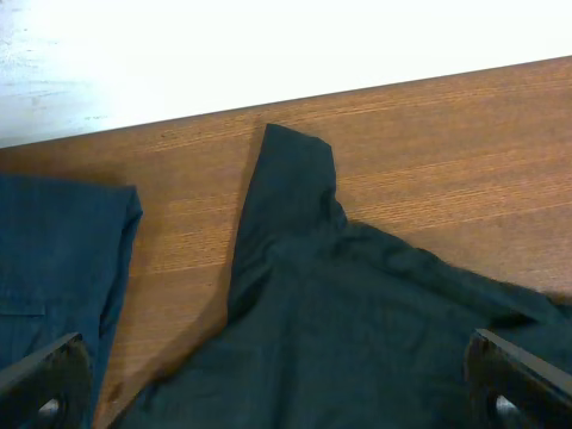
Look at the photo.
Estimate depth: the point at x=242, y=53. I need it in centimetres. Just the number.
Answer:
30.2
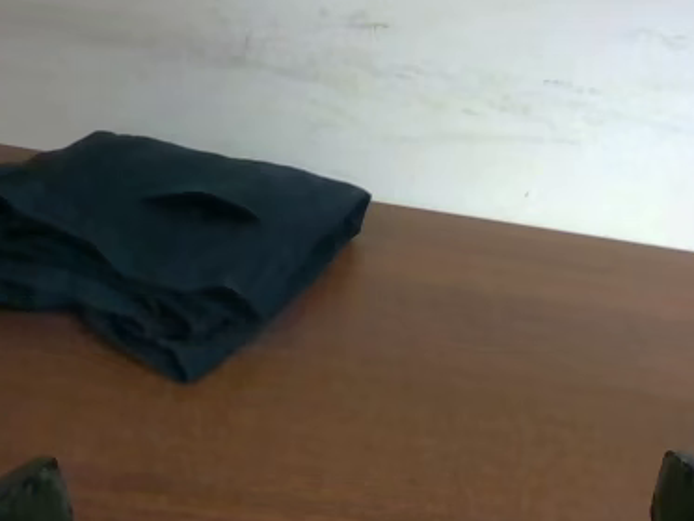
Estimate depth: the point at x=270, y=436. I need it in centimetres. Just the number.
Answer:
32.9
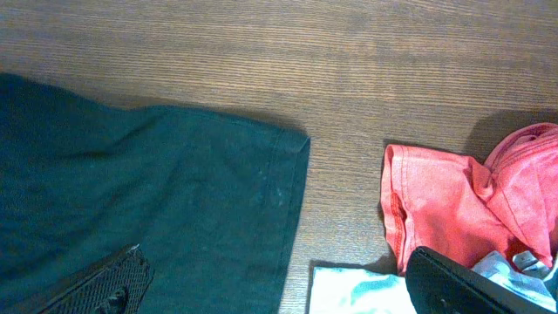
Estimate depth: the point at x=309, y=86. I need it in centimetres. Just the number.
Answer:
26.9
